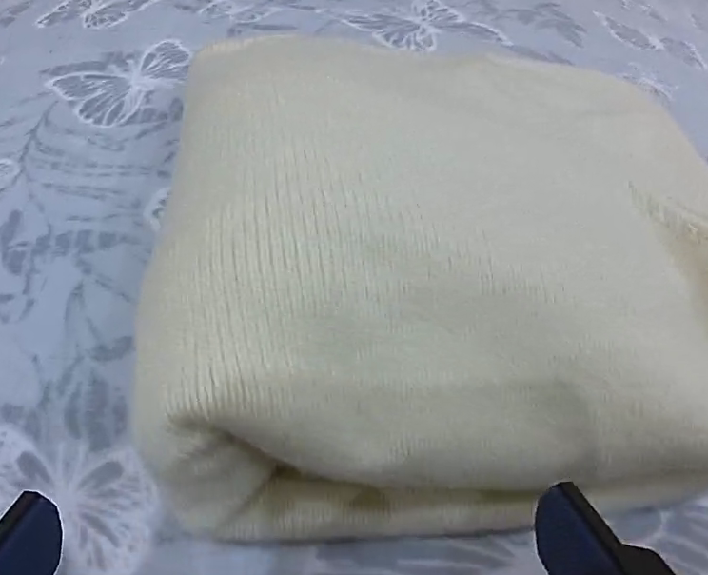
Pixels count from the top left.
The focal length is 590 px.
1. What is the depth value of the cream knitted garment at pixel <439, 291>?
15.1 cm
